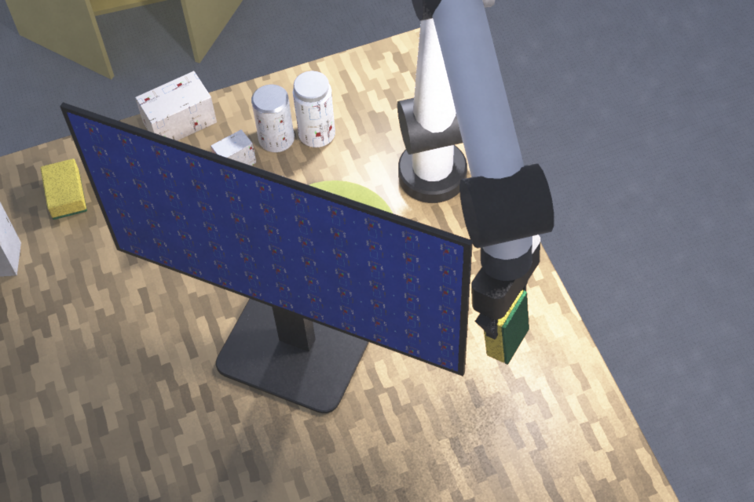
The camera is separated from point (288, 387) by 2.0 m.
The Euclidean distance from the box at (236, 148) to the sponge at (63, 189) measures 0.3 m.
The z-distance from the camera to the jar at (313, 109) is 2.2 m.
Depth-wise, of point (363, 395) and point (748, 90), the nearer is point (363, 395).
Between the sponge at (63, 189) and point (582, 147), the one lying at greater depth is point (582, 147).
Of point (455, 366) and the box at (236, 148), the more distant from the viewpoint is the box at (236, 148).
